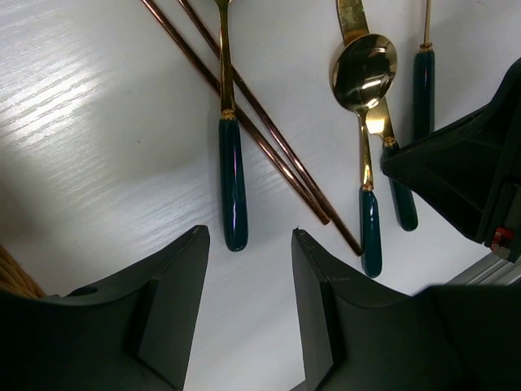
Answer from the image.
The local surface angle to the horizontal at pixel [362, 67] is 26°.
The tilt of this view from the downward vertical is 30°.
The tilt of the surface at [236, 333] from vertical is 90°.
